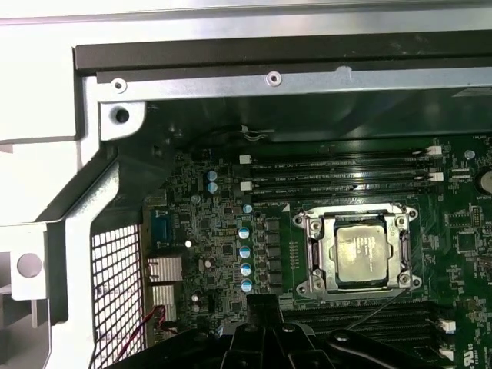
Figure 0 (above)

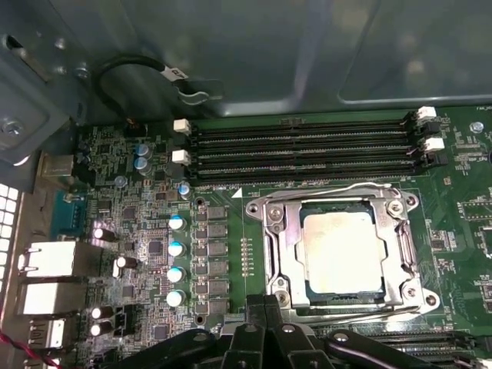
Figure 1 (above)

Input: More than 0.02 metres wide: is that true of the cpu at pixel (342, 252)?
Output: Yes
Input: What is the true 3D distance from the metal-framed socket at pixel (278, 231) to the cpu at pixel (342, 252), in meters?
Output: 0.036 metres
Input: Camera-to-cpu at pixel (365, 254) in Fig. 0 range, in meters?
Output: 0.239 metres
